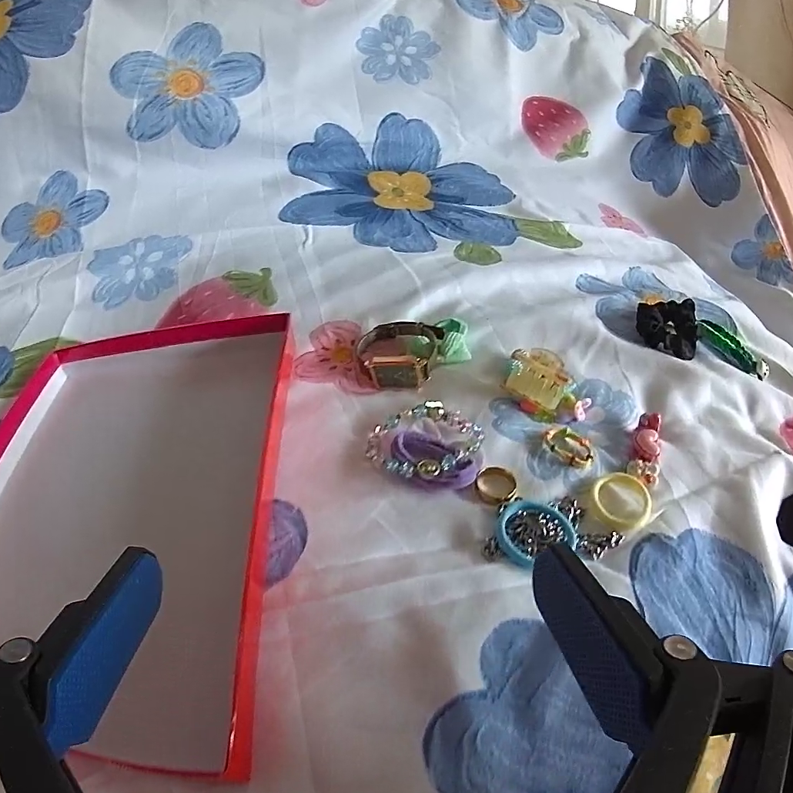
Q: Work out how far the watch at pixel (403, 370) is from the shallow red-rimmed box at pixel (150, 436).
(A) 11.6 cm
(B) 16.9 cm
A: B
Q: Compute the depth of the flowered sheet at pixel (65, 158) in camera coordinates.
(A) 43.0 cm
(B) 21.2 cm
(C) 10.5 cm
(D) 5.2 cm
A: A
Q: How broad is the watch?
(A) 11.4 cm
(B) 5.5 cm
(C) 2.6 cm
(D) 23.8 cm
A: B
